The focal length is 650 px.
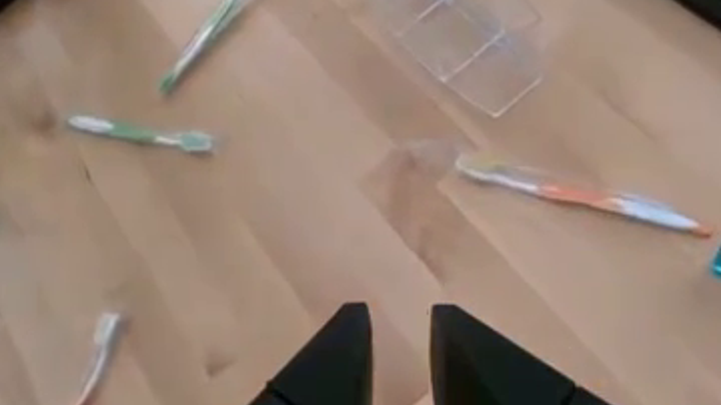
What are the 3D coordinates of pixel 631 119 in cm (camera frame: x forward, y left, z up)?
(49.5, -20.4, 6.2)

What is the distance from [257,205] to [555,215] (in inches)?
9.66

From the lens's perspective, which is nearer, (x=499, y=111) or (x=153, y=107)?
(x=499, y=111)

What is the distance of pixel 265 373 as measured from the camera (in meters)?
0.498

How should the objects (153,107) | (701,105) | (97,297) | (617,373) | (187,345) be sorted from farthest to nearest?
1. (153,107)
2. (97,297)
3. (187,345)
4. (701,105)
5. (617,373)

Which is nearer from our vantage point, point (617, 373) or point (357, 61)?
point (617, 373)

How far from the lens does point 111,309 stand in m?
0.559

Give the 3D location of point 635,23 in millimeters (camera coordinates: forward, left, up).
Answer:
(524, -219, 142)

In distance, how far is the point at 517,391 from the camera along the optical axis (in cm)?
7.4

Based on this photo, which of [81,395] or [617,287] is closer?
[617,287]

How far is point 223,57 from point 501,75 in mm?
269

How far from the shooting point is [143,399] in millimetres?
518

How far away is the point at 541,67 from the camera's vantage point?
21.00 inches

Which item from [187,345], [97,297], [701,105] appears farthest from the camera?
[97,297]

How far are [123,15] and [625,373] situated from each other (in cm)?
59.8

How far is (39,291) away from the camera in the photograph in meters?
0.590

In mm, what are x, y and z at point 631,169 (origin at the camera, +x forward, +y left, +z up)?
(481, -199, 24)

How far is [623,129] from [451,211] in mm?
142

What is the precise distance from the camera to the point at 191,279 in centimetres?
54.8

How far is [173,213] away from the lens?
0.579 m

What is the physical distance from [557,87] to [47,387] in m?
0.496

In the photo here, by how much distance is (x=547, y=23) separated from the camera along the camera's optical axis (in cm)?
54.8
